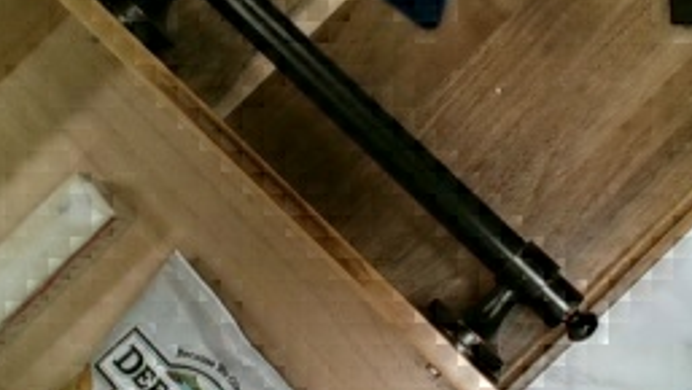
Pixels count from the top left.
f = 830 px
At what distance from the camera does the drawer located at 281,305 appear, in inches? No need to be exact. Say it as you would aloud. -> seventeen inches
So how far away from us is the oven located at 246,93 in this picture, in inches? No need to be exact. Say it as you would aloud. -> can't see any oven
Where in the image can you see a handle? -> 378,138
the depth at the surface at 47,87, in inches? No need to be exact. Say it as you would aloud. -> nineteen inches
